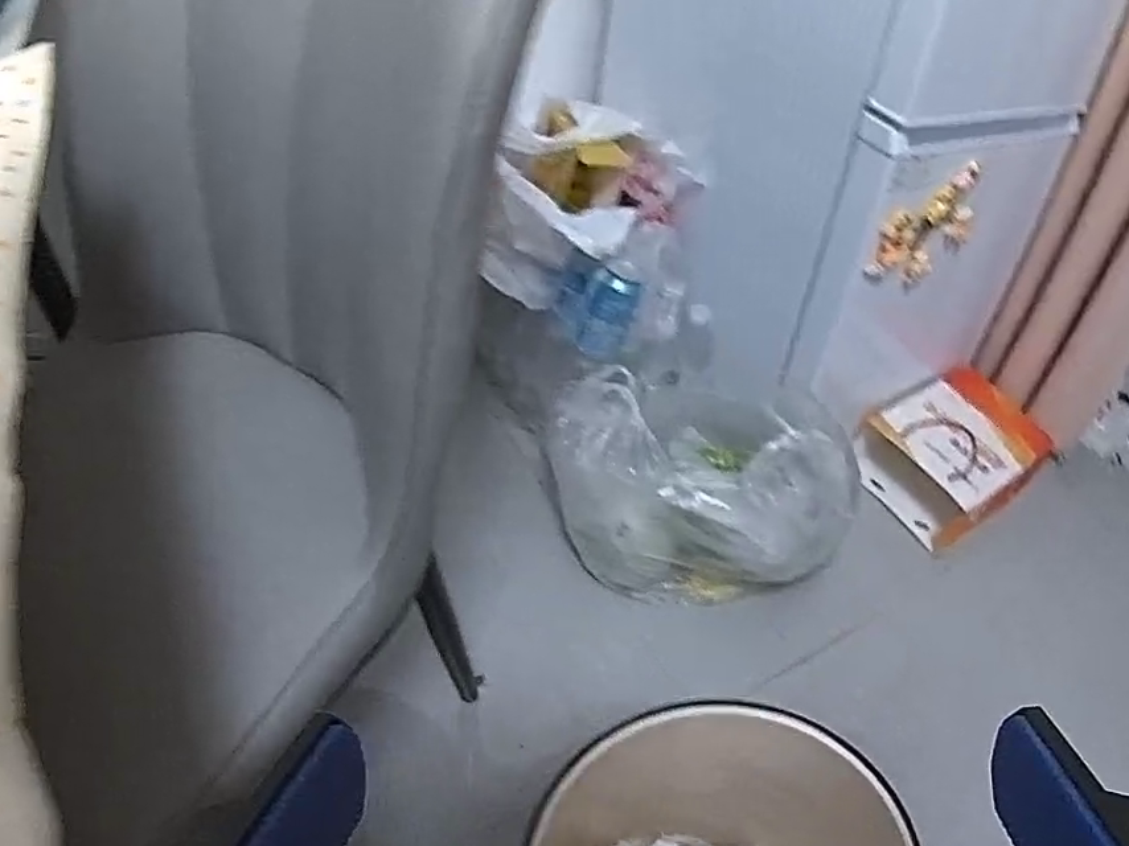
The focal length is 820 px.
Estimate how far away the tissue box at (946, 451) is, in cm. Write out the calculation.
Physical span ≈ 22.5 cm
Edges: (896, 401), (1002, 507)
Span in the image = √((1002 − 896)² + (507 − 401)²) = 150 px
Distance = focal length × physical span / span in the image = 820 × 22.5 / 150 = 123.0 cm
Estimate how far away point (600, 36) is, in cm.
105.2
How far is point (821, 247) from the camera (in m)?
0.916
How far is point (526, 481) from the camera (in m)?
1.134
